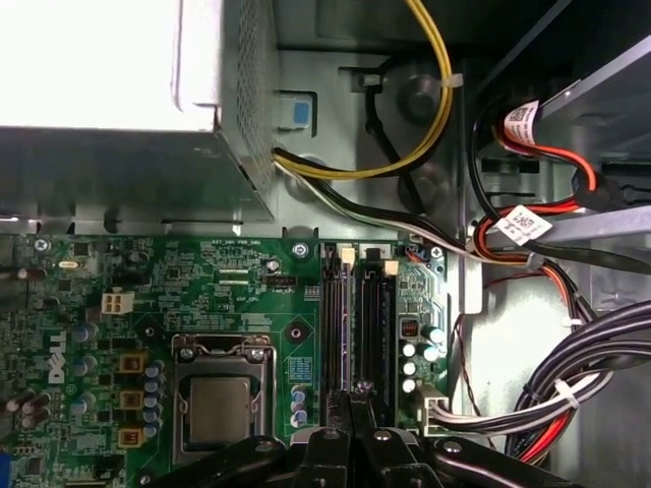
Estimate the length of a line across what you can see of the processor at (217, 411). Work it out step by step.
True span ≈ 3.1 cm
Edge pixels: (188, 411), (250, 411)
Apparent span = 250 − 188 = 62 px
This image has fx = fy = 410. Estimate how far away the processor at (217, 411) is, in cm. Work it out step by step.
Distance = focal length × true span / apparent span = 410 × 3.1 / 62 = 20.5 cm
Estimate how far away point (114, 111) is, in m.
0.07
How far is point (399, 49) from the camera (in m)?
0.23
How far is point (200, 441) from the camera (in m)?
0.20
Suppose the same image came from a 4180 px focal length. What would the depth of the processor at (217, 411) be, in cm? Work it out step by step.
Distance = focal length × true span / apparent span = 4180 × 3.1 / 62 = 209.0 cm
